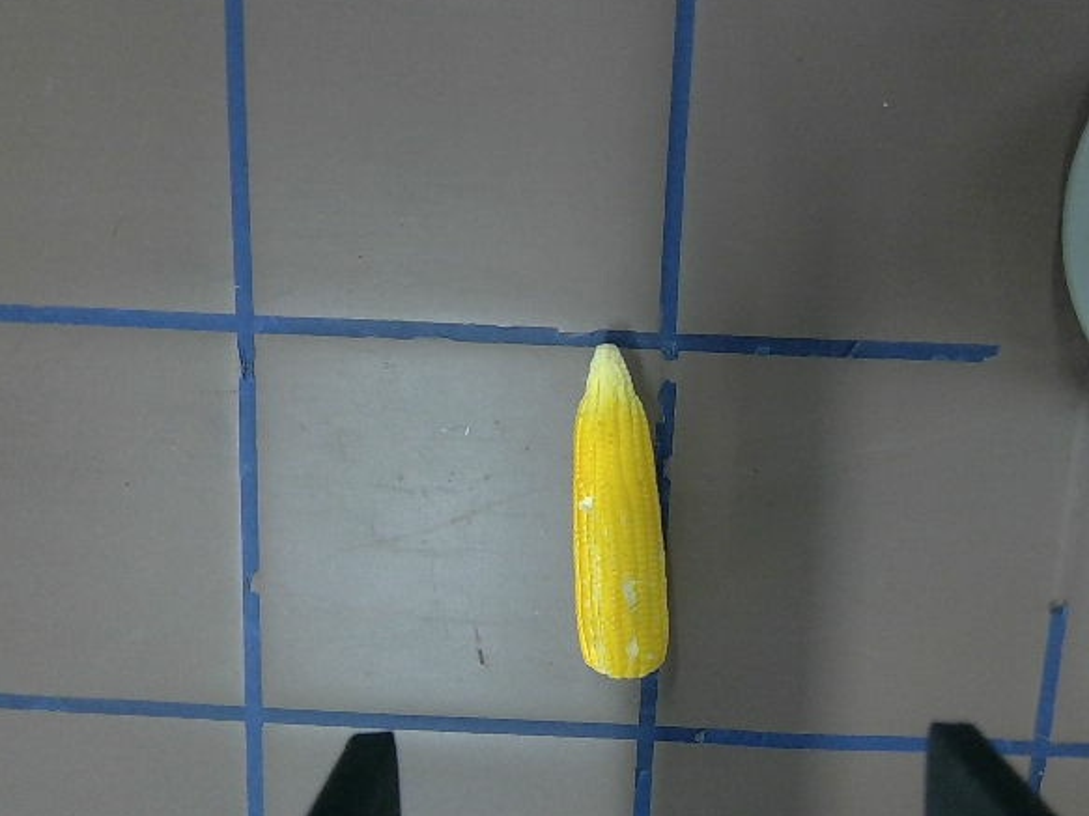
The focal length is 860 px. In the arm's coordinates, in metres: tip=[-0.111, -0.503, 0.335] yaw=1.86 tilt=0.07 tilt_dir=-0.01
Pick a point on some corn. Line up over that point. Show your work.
Corn: at (617, 514)
Spot straight below the gripper: (622, 450)
Error right in the image ≈ -0.003 m
Error up in the image ≈ -0.032 m
Image right, in the arm's axes = (cos(yaw), sin(yaw)) = (cos(1.86), sin(1.86)) = (-0.285, 0.958)
Image up, in the arm's axes = (-sin(yaw), cos(yaw)) = (-0.958, -0.285)
Move = error right × image right + error up × image up = -0.003 × (-0.285, 0.958) + (-0.032) × (-0.958, -0.285) = (0.032, 0.006) m
Target = tip + move = (-0.111, -0.503) + (0.032, 0.006) = (-0.079, -0.497) m
Length of the move = √(0.032² + 0.006²) = 0.033 m
Lined up already (within 0.02 m)? 0.033 ≥ 0.02, so no
